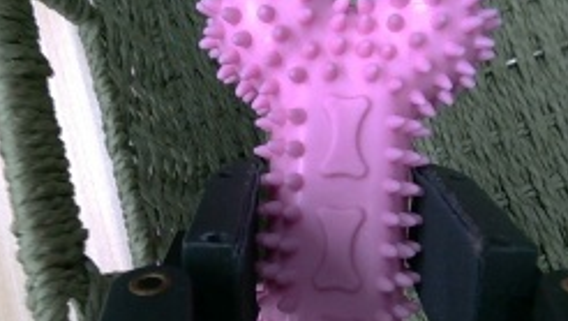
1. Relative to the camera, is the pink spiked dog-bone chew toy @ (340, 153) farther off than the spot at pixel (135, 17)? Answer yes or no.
no
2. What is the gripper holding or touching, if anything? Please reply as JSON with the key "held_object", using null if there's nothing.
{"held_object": "spiked bone-shaped chew toy"}
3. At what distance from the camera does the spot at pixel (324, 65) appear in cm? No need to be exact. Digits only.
8
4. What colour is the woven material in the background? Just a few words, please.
Dark green
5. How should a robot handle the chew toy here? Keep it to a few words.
Grip its middle, squeeze gently
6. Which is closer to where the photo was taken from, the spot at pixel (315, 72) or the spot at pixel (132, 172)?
spot at pixel (315, 72)
